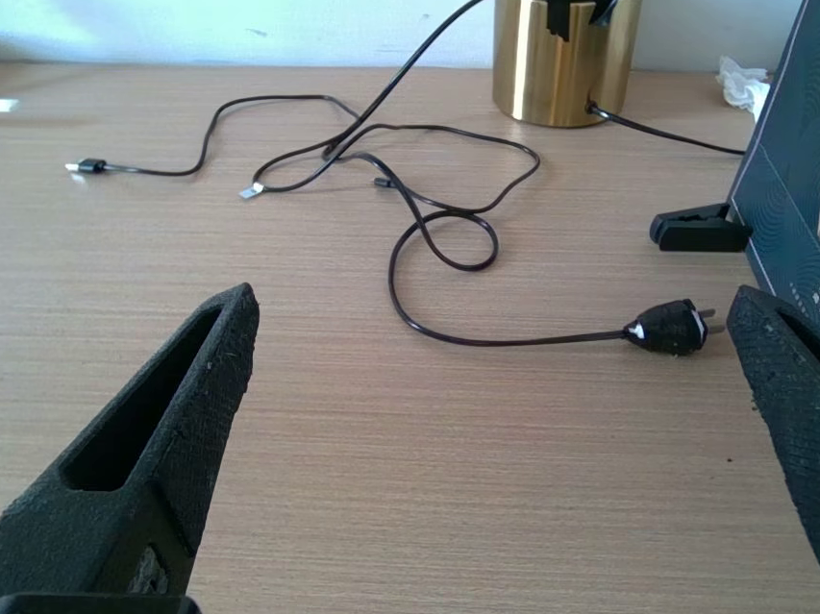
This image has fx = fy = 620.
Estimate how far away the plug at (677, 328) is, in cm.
35.6
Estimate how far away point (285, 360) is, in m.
0.361
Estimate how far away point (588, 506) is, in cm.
29.6
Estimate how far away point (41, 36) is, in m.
0.626
